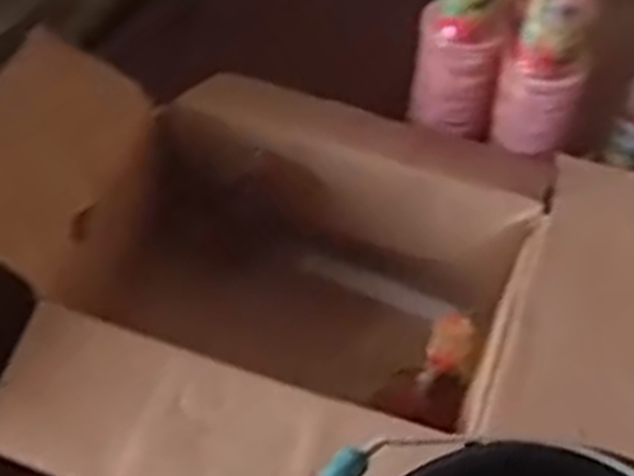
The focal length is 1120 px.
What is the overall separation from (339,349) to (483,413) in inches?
8.17

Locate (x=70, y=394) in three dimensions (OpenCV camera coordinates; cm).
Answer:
(-18.1, 11.5, 80.8)

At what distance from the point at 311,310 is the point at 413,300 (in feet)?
0.307

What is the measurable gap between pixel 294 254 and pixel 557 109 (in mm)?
260

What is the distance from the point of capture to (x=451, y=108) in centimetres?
102.9

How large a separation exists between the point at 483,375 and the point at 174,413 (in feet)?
0.797

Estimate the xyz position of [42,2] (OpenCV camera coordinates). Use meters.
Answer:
(-0.292, -0.249, 1.205)

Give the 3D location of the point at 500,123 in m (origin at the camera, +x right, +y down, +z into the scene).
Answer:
(0.164, -0.101, 1.025)

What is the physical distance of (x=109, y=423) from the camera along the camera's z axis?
0.795 metres

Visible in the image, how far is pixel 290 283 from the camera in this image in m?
1.003

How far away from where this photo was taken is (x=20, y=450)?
2.590 feet

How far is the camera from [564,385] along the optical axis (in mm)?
781

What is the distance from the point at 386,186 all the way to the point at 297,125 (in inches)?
3.77

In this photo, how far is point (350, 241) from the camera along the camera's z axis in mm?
978

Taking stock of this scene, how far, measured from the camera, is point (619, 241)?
0.844 m

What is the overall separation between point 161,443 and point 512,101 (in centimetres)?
44.2

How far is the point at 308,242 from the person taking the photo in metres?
0.988

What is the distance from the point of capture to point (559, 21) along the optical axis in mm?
925
